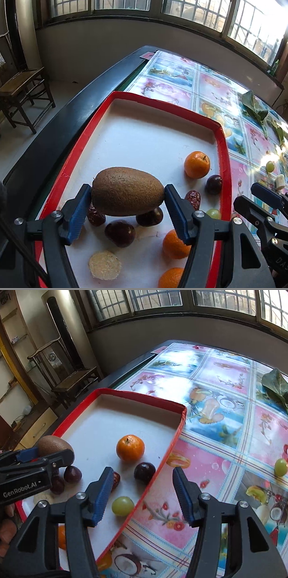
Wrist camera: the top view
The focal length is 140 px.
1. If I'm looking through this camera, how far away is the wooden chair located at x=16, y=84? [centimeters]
roughly 68.0 centimetres
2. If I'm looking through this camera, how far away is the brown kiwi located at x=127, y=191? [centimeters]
roughly 9.2 centimetres
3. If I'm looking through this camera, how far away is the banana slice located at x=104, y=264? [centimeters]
roughly 8.8 centimetres
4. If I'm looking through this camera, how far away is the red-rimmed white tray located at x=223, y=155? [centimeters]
roughly 19.2 centimetres
